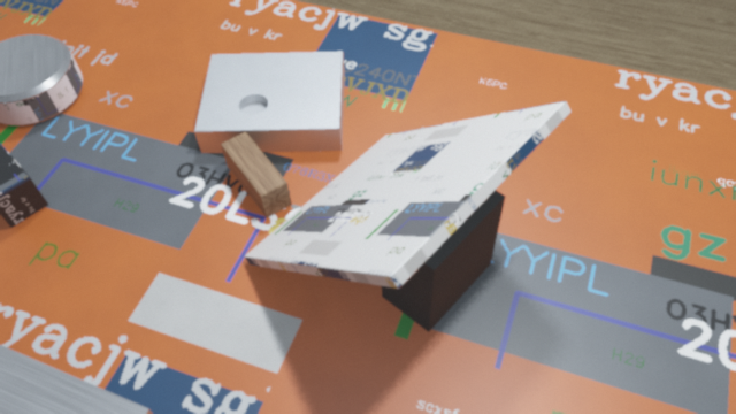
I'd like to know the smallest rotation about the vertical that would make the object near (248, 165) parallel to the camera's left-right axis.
55 degrees
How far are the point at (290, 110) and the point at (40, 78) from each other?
21.2 cm
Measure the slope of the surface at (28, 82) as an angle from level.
0 degrees
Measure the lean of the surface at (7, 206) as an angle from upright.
0 degrees
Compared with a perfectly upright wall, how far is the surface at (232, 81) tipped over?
90 degrees
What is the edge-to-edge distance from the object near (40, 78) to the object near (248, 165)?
16.1 cm
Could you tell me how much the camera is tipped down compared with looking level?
53 degrees
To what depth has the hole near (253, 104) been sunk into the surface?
0.8 cm
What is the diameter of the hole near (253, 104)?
2.4 cm
